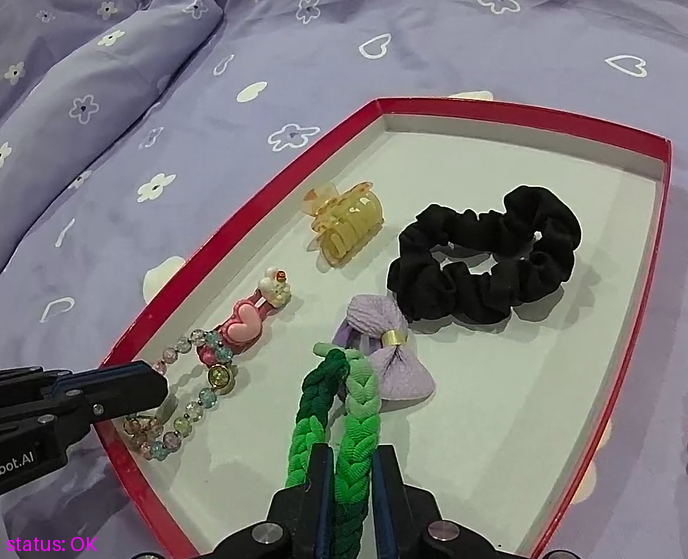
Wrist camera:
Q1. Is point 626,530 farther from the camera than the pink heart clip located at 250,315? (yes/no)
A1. No.

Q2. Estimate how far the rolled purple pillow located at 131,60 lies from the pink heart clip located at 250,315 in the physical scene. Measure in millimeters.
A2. 537

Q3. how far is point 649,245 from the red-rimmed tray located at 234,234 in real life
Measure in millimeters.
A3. 224

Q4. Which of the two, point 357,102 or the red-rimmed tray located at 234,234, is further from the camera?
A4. point 357,102

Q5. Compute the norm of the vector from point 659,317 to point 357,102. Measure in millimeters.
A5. 276

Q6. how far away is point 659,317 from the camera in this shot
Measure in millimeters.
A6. 125

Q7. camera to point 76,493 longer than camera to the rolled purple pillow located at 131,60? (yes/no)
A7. No.

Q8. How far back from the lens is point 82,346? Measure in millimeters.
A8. 229

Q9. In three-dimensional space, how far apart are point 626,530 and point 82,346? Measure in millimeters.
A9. 312

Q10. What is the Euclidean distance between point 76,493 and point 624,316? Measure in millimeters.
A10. 270

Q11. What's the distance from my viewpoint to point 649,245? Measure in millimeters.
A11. 146

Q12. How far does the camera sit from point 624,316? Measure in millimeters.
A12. 131

